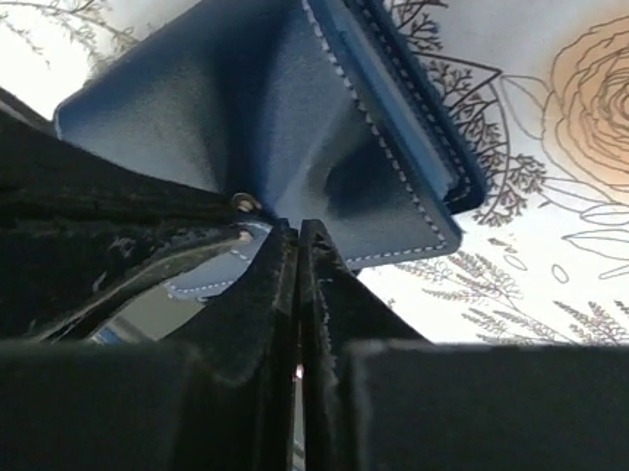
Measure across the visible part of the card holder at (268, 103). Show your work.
Real size ≈ 7.5 cm
Edges: (184, 14), (361, 267)
Apparent size = sqrt((361 - 184)^2 + (267 - 14)^2) = 309 px
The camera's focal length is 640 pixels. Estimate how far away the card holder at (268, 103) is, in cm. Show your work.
Distance = focal length * real size / apparent size = 640 * 7.5 / 309 = 15.5 cm
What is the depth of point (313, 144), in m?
0.14
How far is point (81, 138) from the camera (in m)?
0.17
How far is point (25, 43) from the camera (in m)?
0.20
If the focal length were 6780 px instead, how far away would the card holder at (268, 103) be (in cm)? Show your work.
Distance = focal length * real size / apparent size = 6780 * 7.5 / 309 = 164.6 cm
